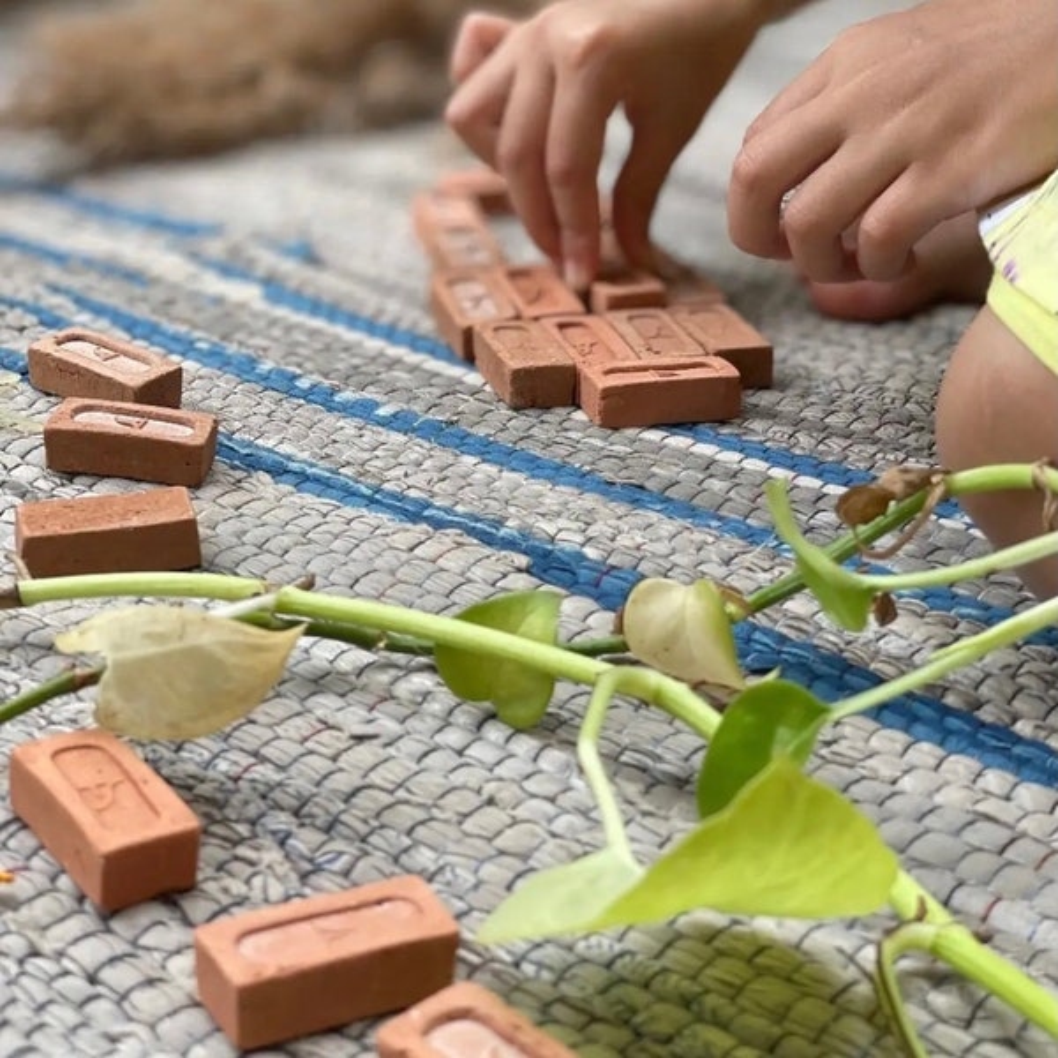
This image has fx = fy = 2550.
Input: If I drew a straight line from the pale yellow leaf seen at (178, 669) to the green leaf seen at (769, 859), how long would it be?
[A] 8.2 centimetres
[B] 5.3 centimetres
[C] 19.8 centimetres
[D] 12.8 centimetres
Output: [D] 12.8 centimetres
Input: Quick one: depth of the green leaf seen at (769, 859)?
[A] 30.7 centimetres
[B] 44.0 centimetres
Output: [B] 44.0 centimetres
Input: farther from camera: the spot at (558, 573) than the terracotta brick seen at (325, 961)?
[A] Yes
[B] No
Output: [A] Yes
